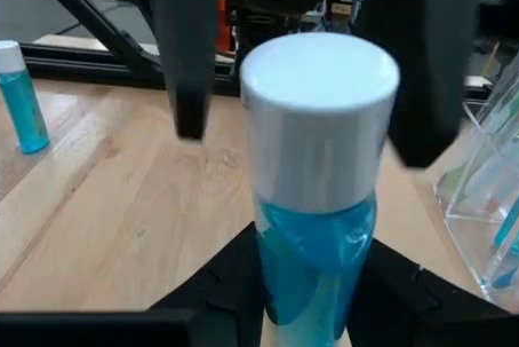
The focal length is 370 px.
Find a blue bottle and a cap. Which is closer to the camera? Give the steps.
Blue bottle: pixel (2, 49), depth ~ 28.0 cm
Cap: pixel (320, 78), depth ~ 5.1 cm
Comparison: 5.1 < 28.0
Closer: cap
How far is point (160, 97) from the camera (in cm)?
43.8
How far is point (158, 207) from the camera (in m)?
0.28
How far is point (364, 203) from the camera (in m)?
0.06
